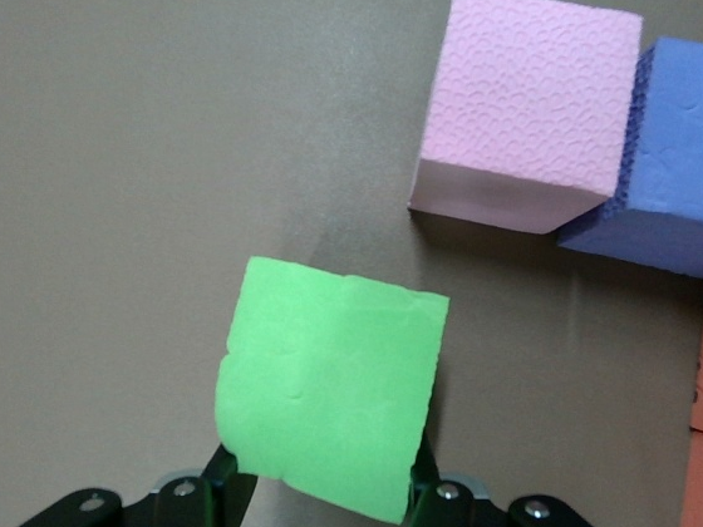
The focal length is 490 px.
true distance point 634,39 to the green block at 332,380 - 14 centimetres
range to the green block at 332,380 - 13 centimetres
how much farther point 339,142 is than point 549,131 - 7 centimetres
